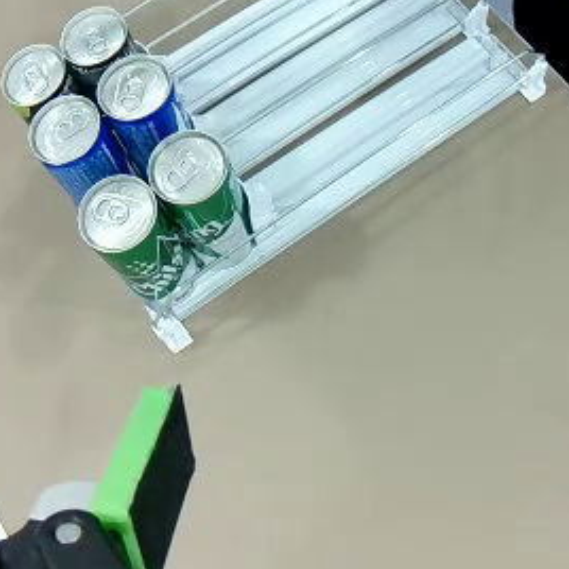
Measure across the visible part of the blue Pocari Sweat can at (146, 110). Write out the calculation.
Physical size ~ 4.7 cm
Endpoints: (113, 128), (175, 95)
Apparent size = sqrt((175 - 113)**2 + (128 - 95)**2) = 70 px
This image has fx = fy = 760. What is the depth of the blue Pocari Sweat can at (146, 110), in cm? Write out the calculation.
Depth = focal length * physical size / apparent size = 760 * 4.7 / 70 = 51.0 cm
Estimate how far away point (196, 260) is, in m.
0.55
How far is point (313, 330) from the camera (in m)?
0.57
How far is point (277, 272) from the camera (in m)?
0.58
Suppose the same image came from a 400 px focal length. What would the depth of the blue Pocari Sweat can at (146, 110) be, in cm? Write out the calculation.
Depth = focal length * physical size / apparent size = 400 * 4.7 / 70 = 26.9 cm
